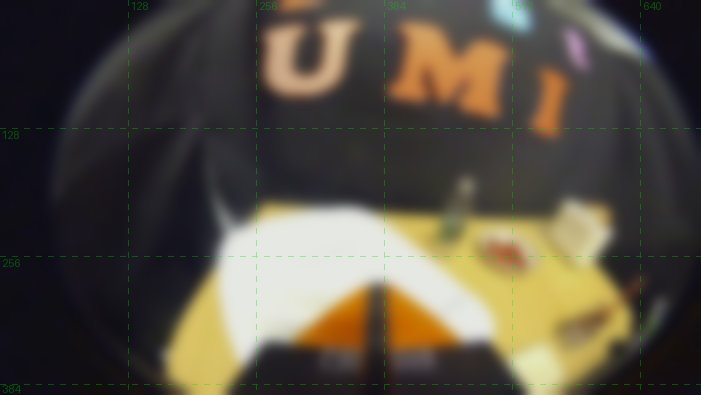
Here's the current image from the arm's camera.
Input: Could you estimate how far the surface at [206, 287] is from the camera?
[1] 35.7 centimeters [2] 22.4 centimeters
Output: [1] 35.7 centimeters
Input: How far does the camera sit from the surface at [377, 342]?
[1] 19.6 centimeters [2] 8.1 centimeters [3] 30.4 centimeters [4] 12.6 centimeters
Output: [2] 8.1 centimeters
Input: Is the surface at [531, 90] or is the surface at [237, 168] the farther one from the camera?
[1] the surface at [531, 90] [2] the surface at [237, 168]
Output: [2] the surface at [237, 168]
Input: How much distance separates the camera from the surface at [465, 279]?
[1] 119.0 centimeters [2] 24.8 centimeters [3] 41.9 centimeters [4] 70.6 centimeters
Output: [3] 41.9 centimeters
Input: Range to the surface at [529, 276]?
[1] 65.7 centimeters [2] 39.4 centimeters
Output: [2] 39.4 centimeters
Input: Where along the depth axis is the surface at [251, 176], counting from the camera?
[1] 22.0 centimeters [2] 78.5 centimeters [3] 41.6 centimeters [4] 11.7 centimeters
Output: [2] 78.5 centimeters
